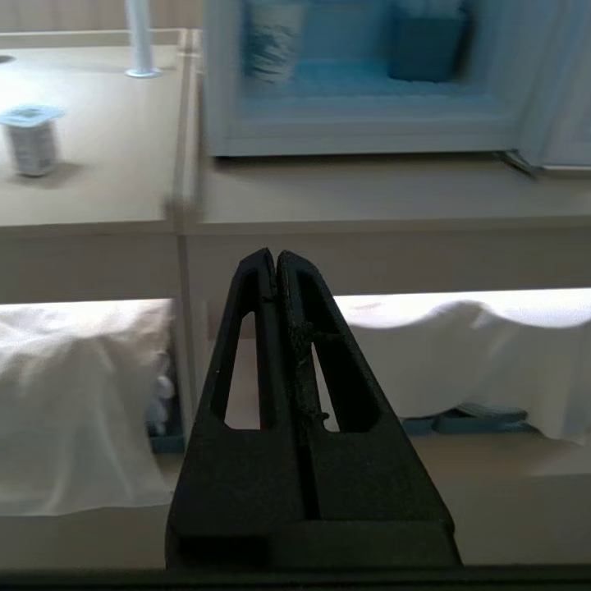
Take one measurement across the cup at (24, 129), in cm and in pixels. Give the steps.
True size ≈ 7.5 cm
Endpoints: (19, 174), (27, 105)
Size in the image = √((27 − 19)² + (174 − 105)²) = 69 px
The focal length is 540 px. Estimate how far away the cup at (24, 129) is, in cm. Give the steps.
Depth = focal length × true size ÷ size in the image = 540 × 7.5 ÷ 69 = 58.7 cm
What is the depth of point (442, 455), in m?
0.902
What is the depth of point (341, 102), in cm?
62.3
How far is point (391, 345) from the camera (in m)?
0.800
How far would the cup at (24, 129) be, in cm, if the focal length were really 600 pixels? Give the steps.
Depth = focal length × true size ÷ size in the image = 600 × 7.5 ÷ 69 = 65.2 cm
